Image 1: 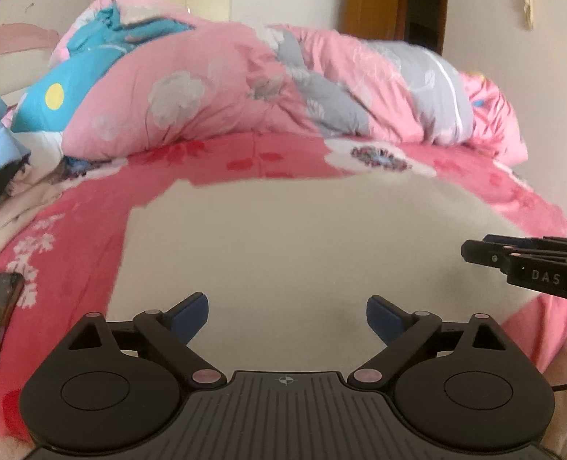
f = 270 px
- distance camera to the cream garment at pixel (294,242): 22.4 cm
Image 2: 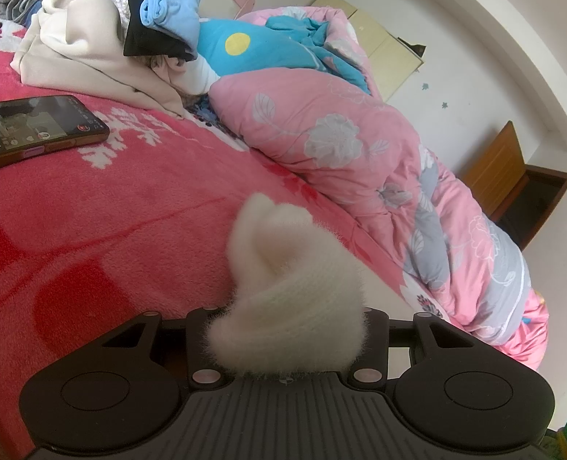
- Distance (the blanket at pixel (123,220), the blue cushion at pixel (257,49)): 48.9 cm
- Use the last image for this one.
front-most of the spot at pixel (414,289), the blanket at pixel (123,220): The blanket at pixel (123,220)
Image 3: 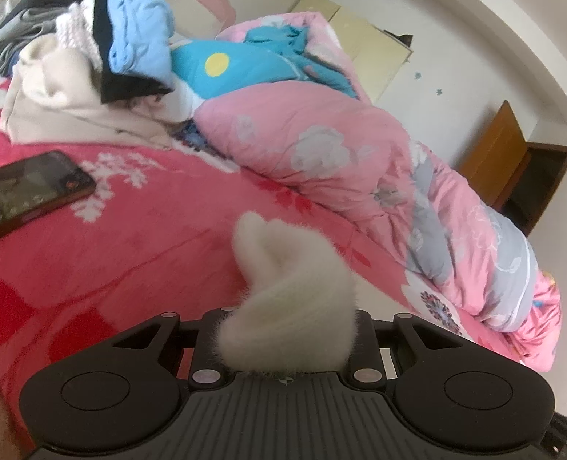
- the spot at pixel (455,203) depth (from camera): 55.2 cm
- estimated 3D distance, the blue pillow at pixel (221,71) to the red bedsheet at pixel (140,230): 43.6 cm
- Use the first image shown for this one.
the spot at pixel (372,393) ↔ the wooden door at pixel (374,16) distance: 268.6 cm
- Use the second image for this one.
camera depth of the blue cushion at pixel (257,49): 46.5 cm
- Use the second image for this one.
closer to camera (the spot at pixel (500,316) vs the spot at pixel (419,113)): The spot at pixel (500,316)
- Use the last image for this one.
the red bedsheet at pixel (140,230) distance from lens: 19.8 cm
